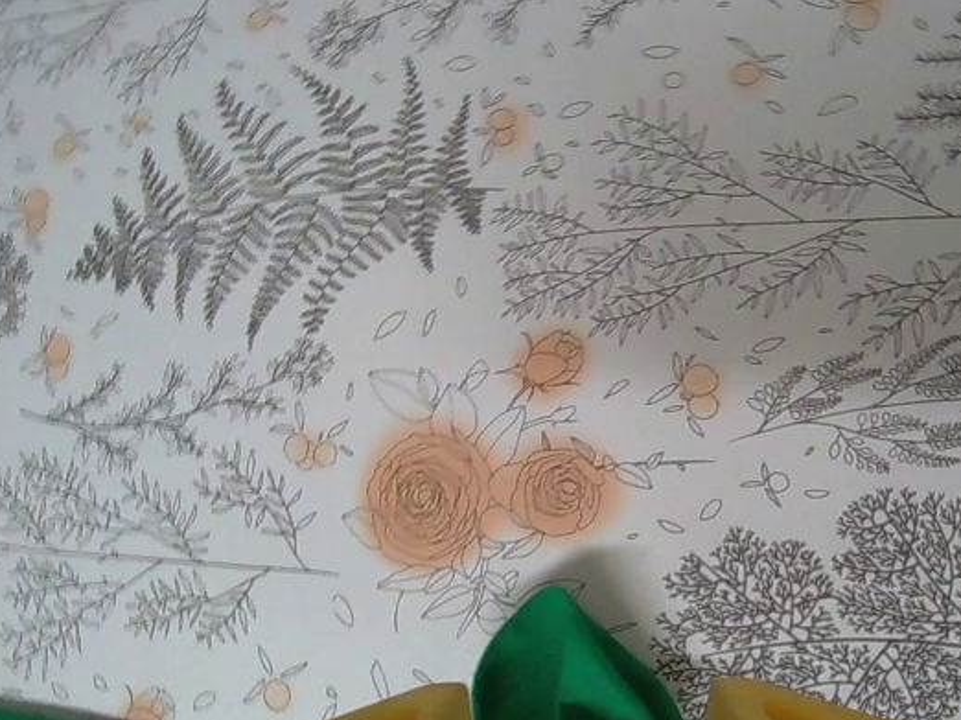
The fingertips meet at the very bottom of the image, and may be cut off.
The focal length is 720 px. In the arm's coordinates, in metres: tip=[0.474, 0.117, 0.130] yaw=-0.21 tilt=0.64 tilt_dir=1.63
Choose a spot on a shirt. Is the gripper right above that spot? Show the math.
Shirt: pixel (567, 708)
Where the gripper would land: (664, 635)
Error right in the image ≈ -0.026 m
Error up in the image ≈ -0.018 m
Image right, in the arm's axes = (cos(yaw), sin(yaw)) = (cos(-0.21), sin(-0.21)) = (0.978, -0.208)
Image up, in the arm's axes = (-sin(yaw), cos(yaw)) = (0.208, 0.978)
Move = error right * image right + error up * image up = -0.026 * (0.978, -0.208) + (-0.018) * (0.208, 0.978) = (-0.029, -0.012) m
New position = tip + move = (0.474, 0.117) + (-0.029, -0.012) = (0.445, 0.105) m
Length of the move = sqrt((-0.029)^2 + (-0.012)^2) = 0.031 m
Lined up (within 0.02 m)? 0.031 >= 0.02, so no
